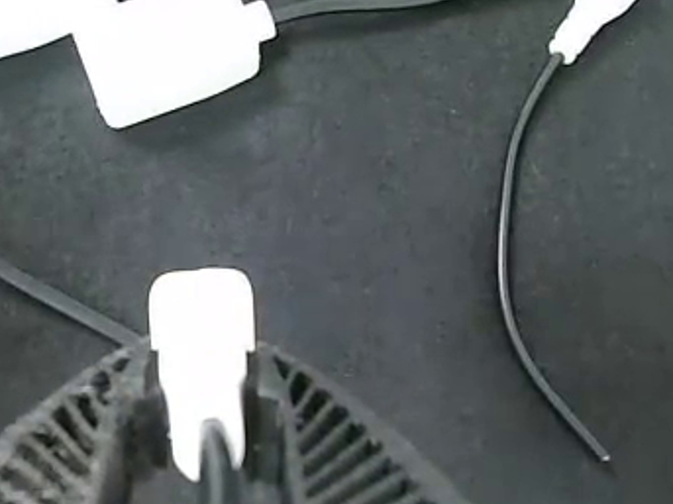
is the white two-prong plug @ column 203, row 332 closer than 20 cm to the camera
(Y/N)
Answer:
Y
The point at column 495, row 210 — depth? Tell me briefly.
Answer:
25.9 cm or so.
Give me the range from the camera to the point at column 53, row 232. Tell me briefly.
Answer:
24.9 cm or so.
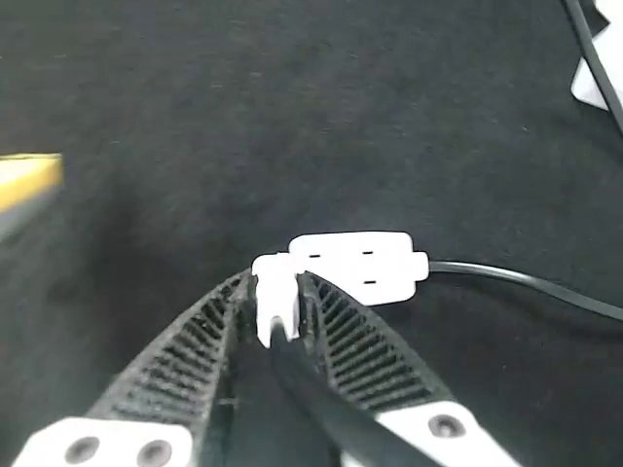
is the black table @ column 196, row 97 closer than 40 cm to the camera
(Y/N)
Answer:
Y
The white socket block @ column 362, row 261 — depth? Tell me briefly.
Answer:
18.1 cm or so.
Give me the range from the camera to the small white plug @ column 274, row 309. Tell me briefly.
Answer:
12.4 cm or so.
